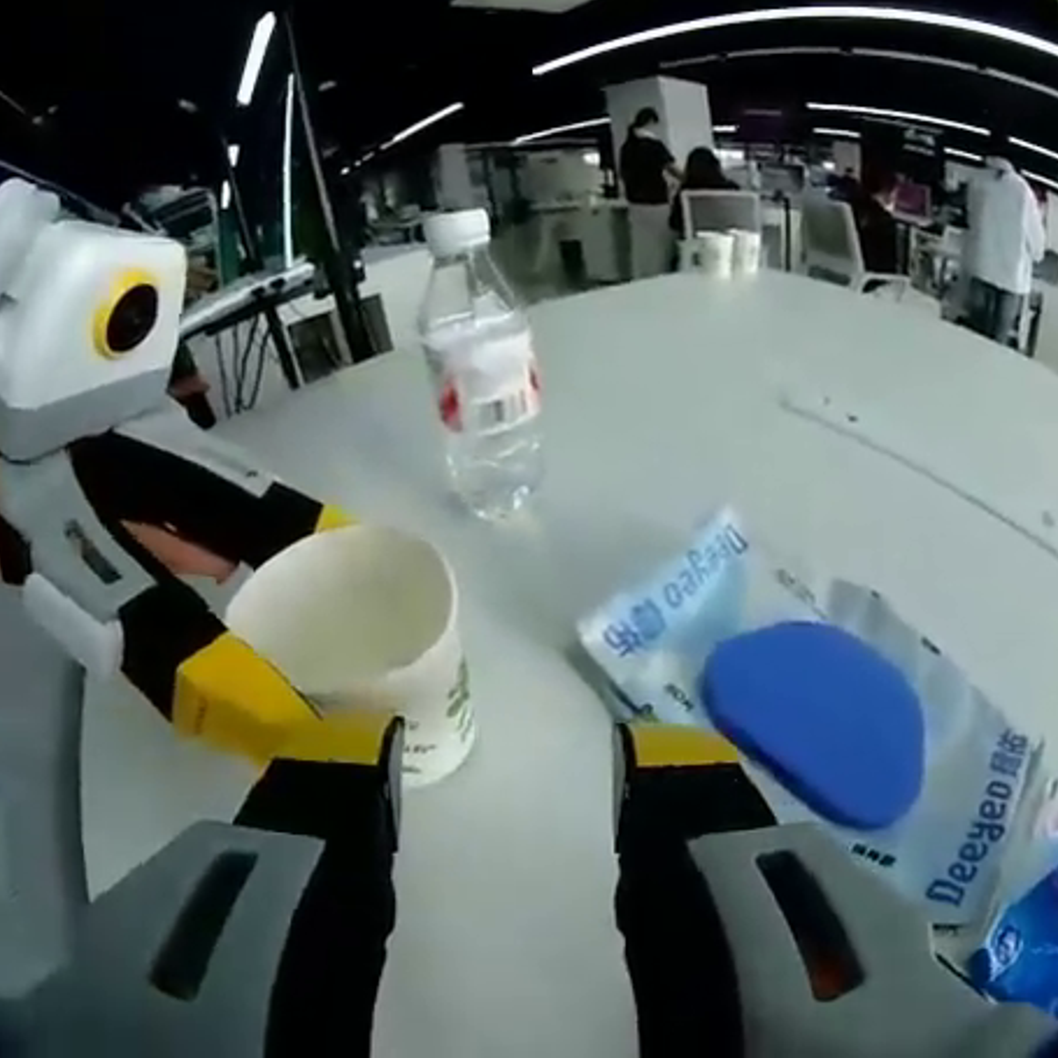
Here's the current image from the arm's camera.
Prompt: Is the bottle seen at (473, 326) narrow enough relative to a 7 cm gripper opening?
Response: Yes.

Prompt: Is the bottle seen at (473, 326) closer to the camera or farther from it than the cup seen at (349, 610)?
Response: Farther.

